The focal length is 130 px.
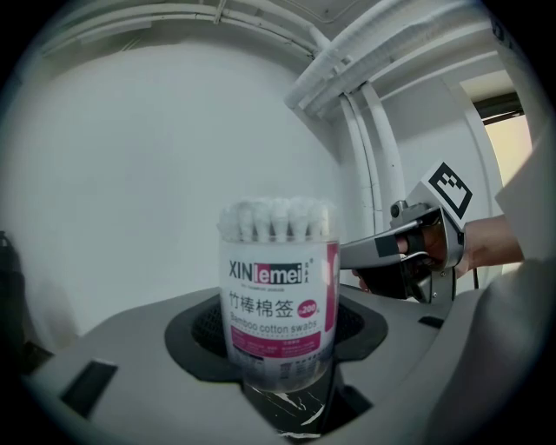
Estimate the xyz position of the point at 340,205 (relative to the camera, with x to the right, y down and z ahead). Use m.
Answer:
(0.564, -0.143, 1.113)

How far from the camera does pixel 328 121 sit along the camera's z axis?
3.729ft

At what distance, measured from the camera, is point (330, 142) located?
111.1cm

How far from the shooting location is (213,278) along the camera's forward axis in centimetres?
60.0

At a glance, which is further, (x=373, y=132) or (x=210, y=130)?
(x=373, y=132)

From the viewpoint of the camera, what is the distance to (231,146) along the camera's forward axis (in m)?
0.67

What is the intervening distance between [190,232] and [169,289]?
31.1cm

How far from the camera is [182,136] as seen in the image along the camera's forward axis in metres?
0.54

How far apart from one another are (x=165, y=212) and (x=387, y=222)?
1.19m

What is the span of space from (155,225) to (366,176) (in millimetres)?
1215

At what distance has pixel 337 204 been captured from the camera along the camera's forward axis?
109.1 cm

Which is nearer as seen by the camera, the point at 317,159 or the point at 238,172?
the point at 238,172

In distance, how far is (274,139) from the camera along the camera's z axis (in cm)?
80.5

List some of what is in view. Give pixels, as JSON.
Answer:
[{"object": "cotton swab container", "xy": [278, 295]}]

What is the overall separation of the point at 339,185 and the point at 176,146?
1.24 metres

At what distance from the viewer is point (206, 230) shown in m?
0.60

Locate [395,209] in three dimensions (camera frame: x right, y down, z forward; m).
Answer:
(0.166, -0.016, 0.148)

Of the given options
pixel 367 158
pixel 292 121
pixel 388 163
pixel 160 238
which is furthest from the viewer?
pixel 292 121
